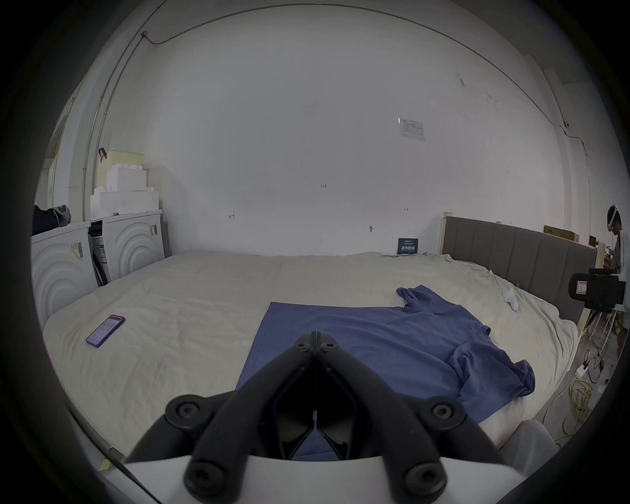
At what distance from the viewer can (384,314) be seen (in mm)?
499

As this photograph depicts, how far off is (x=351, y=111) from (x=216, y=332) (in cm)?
144.8

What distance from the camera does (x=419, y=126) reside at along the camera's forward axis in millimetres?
1063

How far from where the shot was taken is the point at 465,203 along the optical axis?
47.67 inches

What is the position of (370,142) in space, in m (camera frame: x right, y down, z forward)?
(0.379, -0.763, 1.105)

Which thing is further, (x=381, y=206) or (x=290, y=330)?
(x=381, y=206)

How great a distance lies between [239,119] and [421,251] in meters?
1.681

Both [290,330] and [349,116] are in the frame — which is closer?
[290,330]

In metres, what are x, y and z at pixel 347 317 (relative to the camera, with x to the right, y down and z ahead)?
(0.090, 0.179, 0.492)

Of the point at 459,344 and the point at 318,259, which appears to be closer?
the point at 459,344

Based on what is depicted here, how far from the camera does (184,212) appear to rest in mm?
1187

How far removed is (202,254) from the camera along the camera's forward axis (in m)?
1.119

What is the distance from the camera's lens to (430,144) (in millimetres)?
1097

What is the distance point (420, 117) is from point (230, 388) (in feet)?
5.906

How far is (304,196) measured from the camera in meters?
1.190

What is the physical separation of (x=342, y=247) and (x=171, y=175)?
4.807 feet

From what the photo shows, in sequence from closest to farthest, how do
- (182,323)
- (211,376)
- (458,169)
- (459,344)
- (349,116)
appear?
(211,376) < (459,344) < (182,323) < (349,116) < (458,169)

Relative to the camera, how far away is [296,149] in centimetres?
111.3

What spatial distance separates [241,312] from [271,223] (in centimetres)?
81.0

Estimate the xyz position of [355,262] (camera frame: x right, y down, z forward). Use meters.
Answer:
(0.226, 0.053, 1.051)

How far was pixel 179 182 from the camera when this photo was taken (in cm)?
113.1

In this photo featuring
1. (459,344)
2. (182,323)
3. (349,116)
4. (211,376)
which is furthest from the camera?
(349,116)

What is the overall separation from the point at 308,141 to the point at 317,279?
0.916m
